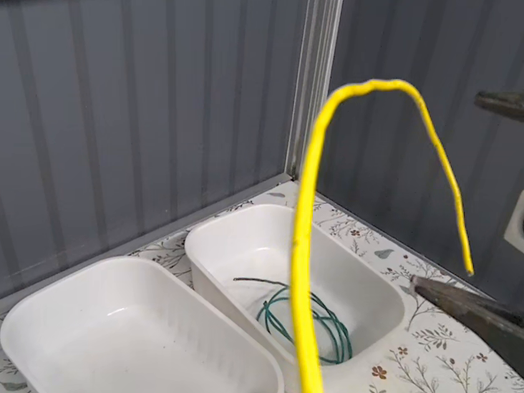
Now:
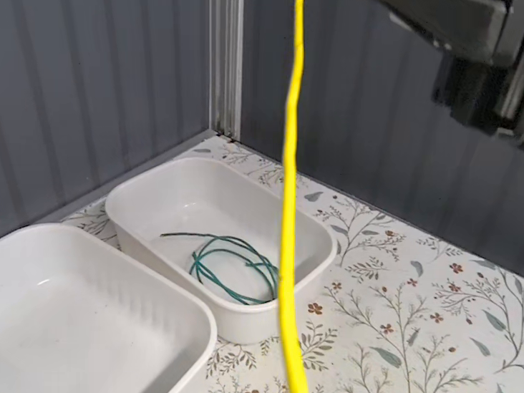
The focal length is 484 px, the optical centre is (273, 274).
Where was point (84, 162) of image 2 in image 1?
[165, 195]
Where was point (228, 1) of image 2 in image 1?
[319, 55]
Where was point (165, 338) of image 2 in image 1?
[229, 384]
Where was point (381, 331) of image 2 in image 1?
out of view
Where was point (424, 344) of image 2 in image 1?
out of view
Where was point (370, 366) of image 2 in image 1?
out of view
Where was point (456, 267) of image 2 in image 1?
out of view
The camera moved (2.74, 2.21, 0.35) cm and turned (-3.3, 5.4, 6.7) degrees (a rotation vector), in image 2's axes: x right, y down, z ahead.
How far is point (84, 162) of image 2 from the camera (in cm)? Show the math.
In image 1: (165, 195)
Lens distortion: small, but non-square pixels can throw off triangulation
Depth by eye ~ 64.7 cm
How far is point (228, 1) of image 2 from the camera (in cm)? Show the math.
In image 1: (319, 55)
Lens distortion: small, but non-square pixels can throw off triangulation
Depth by eye ~ 70.7 cm
